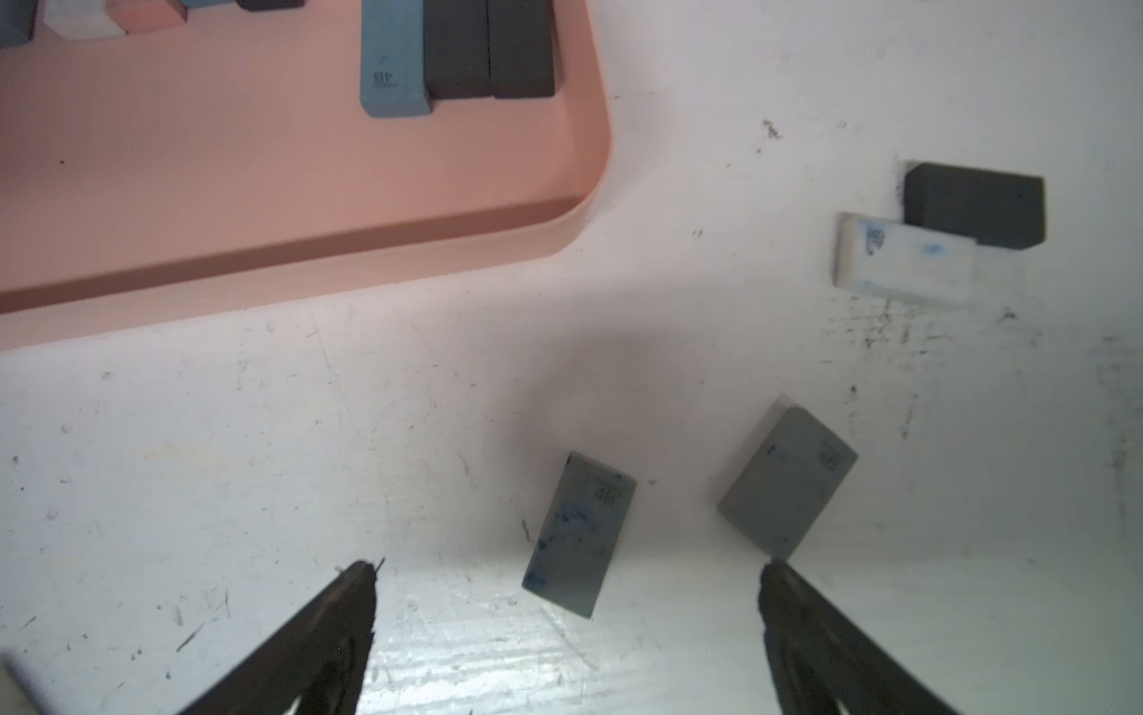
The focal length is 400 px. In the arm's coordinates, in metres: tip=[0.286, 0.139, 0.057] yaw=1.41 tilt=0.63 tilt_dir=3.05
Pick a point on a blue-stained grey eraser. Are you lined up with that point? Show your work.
Blue-stained grey eraser: at (581, 533)
Spot straight below the gripper: (576, 536)
Error right in the image ≈ 0.002 m
Error up in the image ≈ 0.001 m
Image right, in the arm's axes = (cos(yaw), sin(yaw)) = (cos(1.41), sin(1.41)) = (0.160, 0.987)
Image up, in the arm's axes = (-sin(yaw), cos(yaw)) = (-0.987, 0.160)
Move = error right × image right + error up × image up = 0.002 × (0.160, 0.987) + 0.001 × (-0.987, 0.160) = (-0.001, 0.002) m
Target = tip + move = (0.286, 0.139) + (-0.001, 0.002) = (0.285, 0.141) m
Distance to move = √((-0.001)² + 0.002²) = 0.002 m
Lined up (within 0.02 m)? 0.002 < 0.02, so yes
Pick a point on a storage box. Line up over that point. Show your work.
Storage box: at (247, 186)
Spot straight below the gripper: (576, 536)
Error right in the image ≈ -0.131 m
Error up in the image ≈ 0.121 m
Image right, in the arm's axes = (cos(yaw), sin(yaw)) = (cos(1.41), sin(1.41)) = (0.160, 0.987)
Image up, in the arm's axes = (-sin(yaw), cos(yaw)) = (-0.987, 0.160)
Move = error right × image right + error up × image up = -0.131 × (0.160, 0.987) + 0.121 × (-0.987, 0.160) = (-0.140, -0.110) m
Target = tip + move = (0.286, 0.139) + (-0.140, -0.110) = (0.146, 0.029) m
Distance to move = √((-0.140)² + (-0.110)²) = 0.178 m
Lined up before moving (within 0.02 m)? 0.178 ≥ 0.02, so no
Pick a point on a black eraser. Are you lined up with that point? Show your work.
Black eraser: at (974, 205)
Spot straight below the gripper: (576, 536)
Error right in the image ≈ 0.149 m
Error up in the image ≈ 0.111 m
Image right, in the arm's axes = (cos(yaw), sin(yaw)) = (cos(1.41), sin(1.41)) = (0.160, 0.987)
Image up, in the arm's axes = (-sin(yaw), cos(yaw)) = (-0.987, 0.160)
Move = error right × image right + error up × image up = 0.149 × (0.160, 0.987) + 0.111 × (-0.987, 0.160) = (-0.086, 0.165) m
Target = tip + move = (0.286, 0.139) + (-0.086, 0.165) = (0.200, 0.304) m
Distance to move = √((-0.086)² + 0.165²) = 0.186 m
Lined up (within 0.02 m)? 0.186 ≥ 0.02, so no
